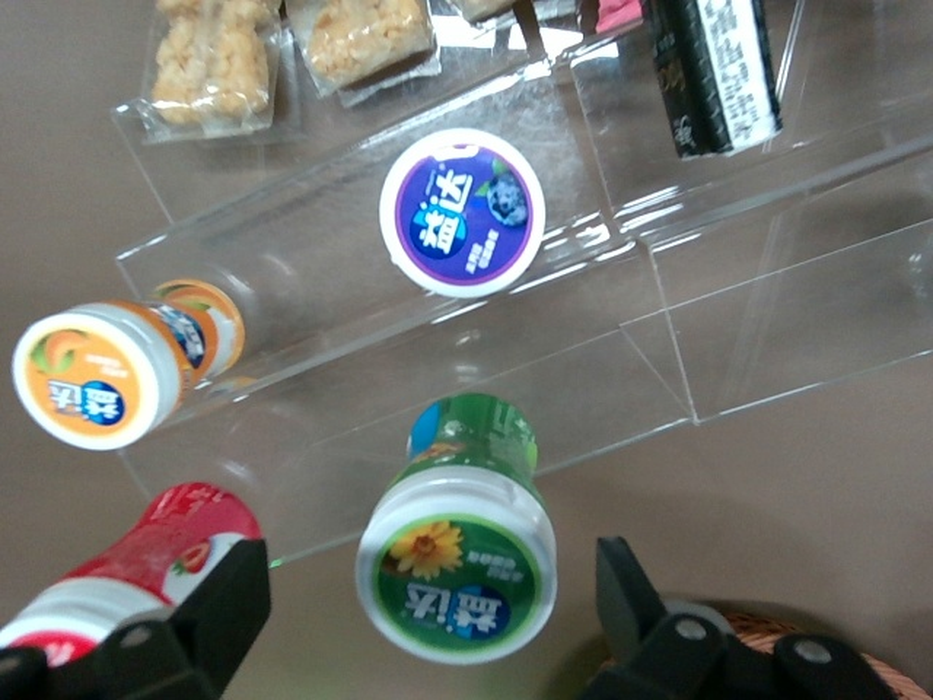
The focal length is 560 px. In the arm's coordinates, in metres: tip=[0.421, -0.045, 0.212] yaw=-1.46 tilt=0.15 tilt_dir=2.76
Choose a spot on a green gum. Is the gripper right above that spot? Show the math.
Green gum: pixel (458, 563)
Going straight down, the gripper lands at: (437, 543)
Error right in the image ≈ 0.006 m
Error up in the image ≈ -0.002 m
Image right, in the arm's axes = (cos(yaw), sin(yaw)) = (cos(-1.46), sin(-1.46)) = (0.111, -0.994)
Image up, in the arm's axes = (-sin(yaw), cos(yaw)) = (0.994, 0.111)
Move = error right × image right + error up × image up = 0.006 × (0.111, -0.994) + (-0.002) × (0.994, 0.111) = (-0.001, -0.006) m
Target = tip + move = (0.421, -0.045) + (-0.001, -0.006) = (0.420, -0.051) m
Length of the move = √((-0.001)² + (-0.006)²) = 0.006 m
Lined up (within 0.02 m)? 0.006 < 0.02, so yes
